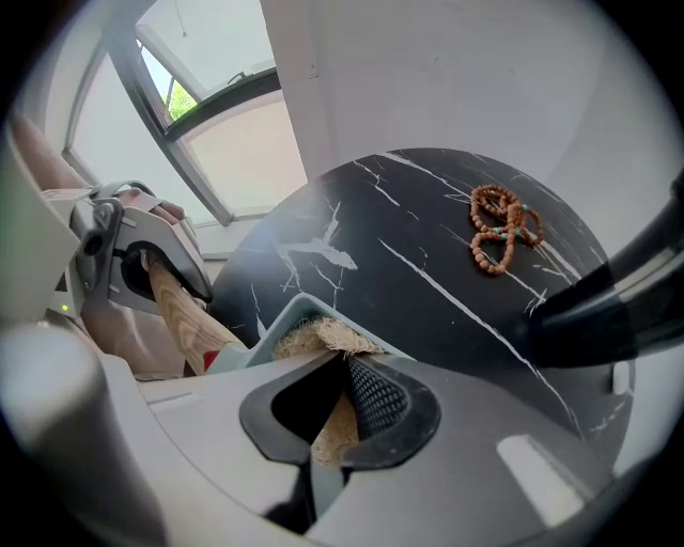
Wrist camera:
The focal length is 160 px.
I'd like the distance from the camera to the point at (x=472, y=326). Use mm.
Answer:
109 mm
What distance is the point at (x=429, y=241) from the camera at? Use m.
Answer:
0.152 m
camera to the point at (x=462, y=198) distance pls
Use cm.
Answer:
17.8 cm
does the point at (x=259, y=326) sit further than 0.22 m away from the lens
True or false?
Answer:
false
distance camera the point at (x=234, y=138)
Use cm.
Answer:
69.5 cm
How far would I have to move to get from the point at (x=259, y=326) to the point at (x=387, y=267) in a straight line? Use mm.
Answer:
128 mm
